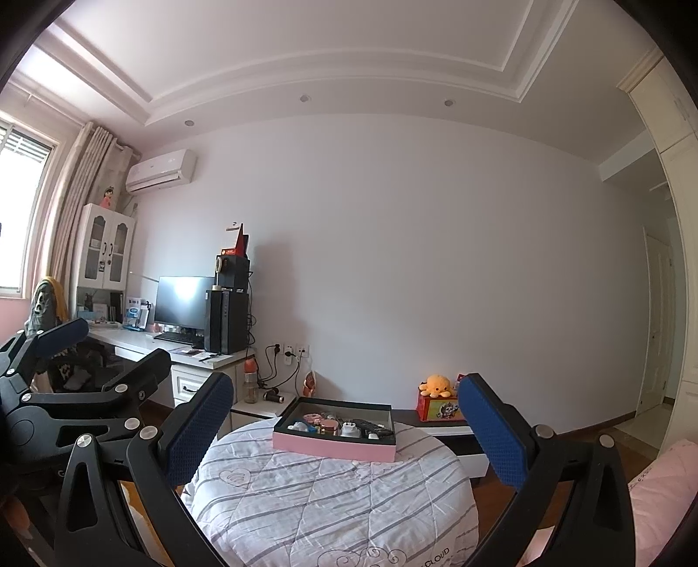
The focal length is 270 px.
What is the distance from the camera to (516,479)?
0.067 meters

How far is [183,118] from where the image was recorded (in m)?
1.638

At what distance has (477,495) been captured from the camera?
42.56 inches

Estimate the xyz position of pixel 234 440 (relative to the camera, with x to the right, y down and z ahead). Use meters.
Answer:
(-0.255, 0.332, 0.532)

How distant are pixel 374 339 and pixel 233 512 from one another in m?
1.408

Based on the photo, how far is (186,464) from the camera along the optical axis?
0.074 meters

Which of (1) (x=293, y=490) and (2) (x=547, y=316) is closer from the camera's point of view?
(1) (x=293, y=490)

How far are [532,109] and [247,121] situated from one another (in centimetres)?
230.8

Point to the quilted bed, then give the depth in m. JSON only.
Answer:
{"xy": [332, 493], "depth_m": 0.388}

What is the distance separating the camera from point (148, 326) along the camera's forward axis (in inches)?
69.72

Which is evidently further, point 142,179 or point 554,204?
point 142,179

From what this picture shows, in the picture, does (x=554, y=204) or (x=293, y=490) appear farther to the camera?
(x=554, y=204)

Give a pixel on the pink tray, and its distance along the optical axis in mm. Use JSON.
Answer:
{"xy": [333, 446], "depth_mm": 522}

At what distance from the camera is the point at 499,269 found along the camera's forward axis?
160.4 centimetres

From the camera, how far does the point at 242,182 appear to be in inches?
71.88

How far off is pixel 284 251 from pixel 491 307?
1435 mm

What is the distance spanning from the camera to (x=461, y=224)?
1.649m

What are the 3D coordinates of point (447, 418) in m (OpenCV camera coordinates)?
(0.604, 0.698, 1.376)

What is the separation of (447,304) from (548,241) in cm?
100.7
